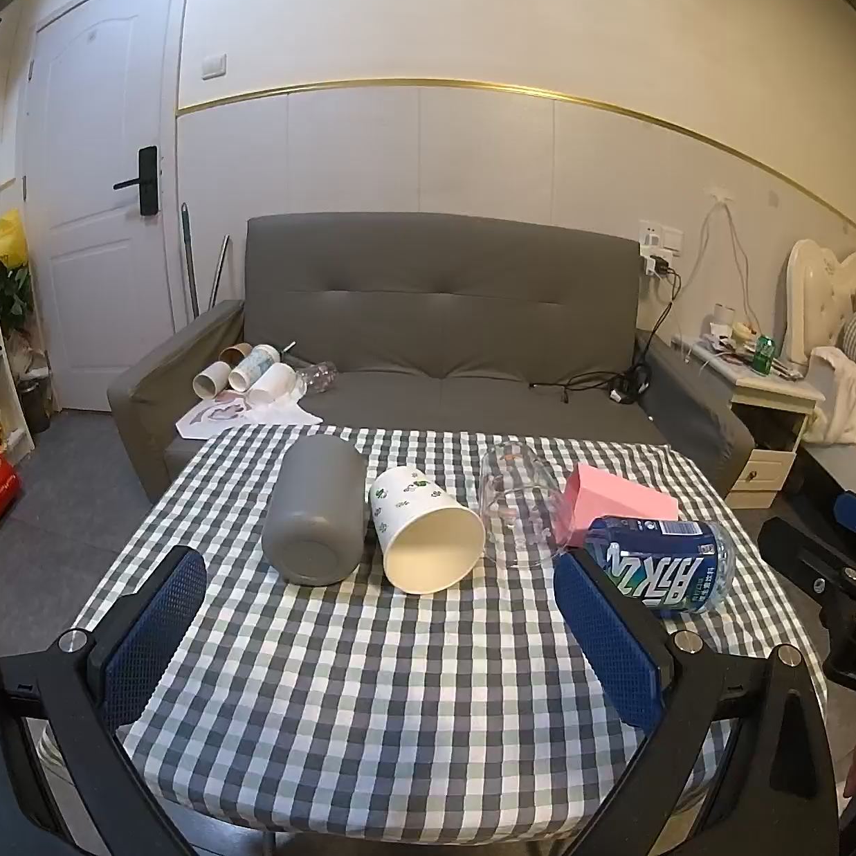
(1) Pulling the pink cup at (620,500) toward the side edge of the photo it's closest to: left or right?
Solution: right
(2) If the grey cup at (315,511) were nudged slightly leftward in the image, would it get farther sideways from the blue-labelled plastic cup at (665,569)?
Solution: yes
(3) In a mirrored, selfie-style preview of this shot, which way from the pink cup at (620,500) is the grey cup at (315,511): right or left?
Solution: right
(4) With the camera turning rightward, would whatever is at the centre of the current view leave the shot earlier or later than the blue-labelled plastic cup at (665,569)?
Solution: earlier
